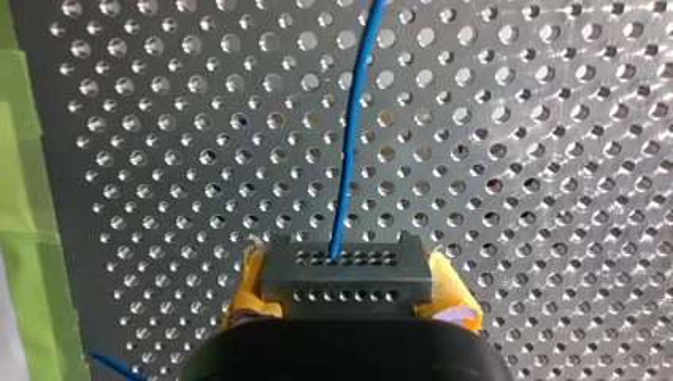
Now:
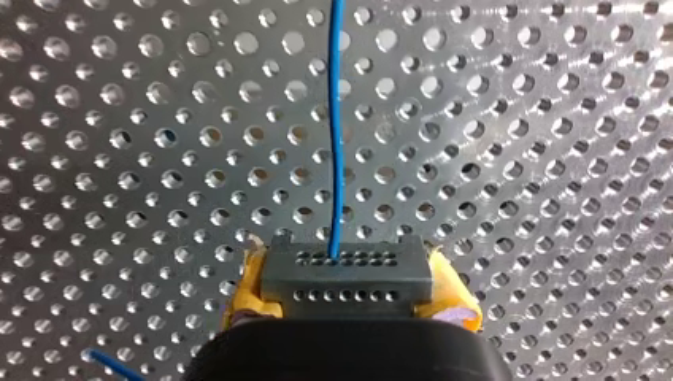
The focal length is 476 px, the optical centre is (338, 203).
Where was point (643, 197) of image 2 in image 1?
[647, 210]
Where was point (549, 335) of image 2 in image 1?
[564, 330]
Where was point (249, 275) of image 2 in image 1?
on the gripper
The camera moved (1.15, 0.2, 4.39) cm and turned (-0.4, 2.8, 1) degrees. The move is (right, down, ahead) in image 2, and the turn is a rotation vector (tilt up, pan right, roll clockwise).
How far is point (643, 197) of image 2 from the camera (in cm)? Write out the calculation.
Same point in image 1: (647, 210)
Lens distortion: small
With the camera's turn undone = (647, 210) rotated by (0.4, -2.8, -1) degrees = (615, 201)
Parallax in x = 615 − 643 = -28 px
Pixels from centre = 615 − 338 = 277 px
Depth = (focal length × move right − pixels from centre × move ahead) ÷ parallax = (476 × 1.15 − 277 × 4.39) ÷ (-28) = (547.4 − 1216.03) ÷ (-28) = -668.63 ÷ (-28) = 23.9 cm
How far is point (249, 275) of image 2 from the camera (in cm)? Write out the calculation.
Same point in image 1: it moves with the camera, so can't triangulate
Depth by eye ≈ 13.6 cm
